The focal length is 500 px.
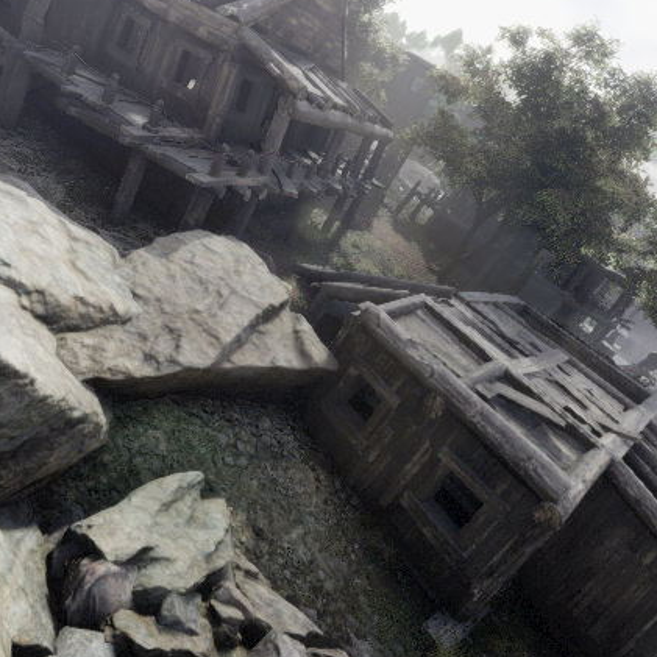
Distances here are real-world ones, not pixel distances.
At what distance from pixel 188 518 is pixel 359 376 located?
4.45m

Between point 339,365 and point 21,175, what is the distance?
9.27 meters

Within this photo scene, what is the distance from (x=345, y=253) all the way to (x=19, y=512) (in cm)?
1720

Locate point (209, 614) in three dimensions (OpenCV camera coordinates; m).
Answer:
(-1.39, 3.23, 6.00)

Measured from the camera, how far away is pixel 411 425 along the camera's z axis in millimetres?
9420

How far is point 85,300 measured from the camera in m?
6.82

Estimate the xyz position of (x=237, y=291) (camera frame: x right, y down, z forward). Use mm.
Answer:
(-1767, -751, 9456)

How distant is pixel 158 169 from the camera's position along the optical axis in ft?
46.7

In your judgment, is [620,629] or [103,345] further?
[620,629]

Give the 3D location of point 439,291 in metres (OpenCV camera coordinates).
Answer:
(2.97, -1.09, 13.92)

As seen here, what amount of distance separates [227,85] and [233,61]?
620 millimetres

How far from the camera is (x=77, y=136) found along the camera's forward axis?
48.9 ft

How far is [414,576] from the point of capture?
932 cm

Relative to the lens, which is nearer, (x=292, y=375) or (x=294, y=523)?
(x=294, y=523)

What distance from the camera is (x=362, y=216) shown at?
96.1 feet

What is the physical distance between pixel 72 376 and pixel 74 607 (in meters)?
2.54

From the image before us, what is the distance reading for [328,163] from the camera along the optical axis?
1711cm

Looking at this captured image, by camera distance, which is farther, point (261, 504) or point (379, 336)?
point (379, 336)

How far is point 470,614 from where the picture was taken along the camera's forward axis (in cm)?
893

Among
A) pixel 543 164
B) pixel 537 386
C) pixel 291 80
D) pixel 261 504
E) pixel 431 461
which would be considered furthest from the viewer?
pixel 543 164

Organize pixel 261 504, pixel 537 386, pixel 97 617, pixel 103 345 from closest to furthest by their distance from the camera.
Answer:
pixel 97 617, pixel 103 345, pixel 261 504, pixel 537 386

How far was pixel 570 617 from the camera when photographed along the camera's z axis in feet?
33.5

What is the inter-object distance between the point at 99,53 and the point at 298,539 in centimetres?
1456
